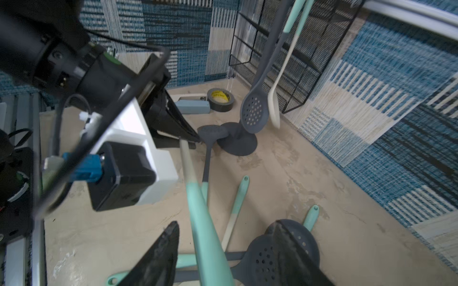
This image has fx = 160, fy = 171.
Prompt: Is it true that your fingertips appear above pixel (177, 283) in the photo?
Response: yes

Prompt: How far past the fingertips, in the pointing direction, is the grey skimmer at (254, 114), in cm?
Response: 34.9 cm

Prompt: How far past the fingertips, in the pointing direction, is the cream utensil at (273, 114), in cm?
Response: 32.8 cm

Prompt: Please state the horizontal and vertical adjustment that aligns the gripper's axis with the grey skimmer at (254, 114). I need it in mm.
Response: 70 mm right / 42 mm down

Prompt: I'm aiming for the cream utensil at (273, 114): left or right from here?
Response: right

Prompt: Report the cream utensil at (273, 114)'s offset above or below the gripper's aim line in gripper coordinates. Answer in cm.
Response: 3.5 cm down

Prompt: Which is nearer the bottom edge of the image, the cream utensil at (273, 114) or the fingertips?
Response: the fingertips

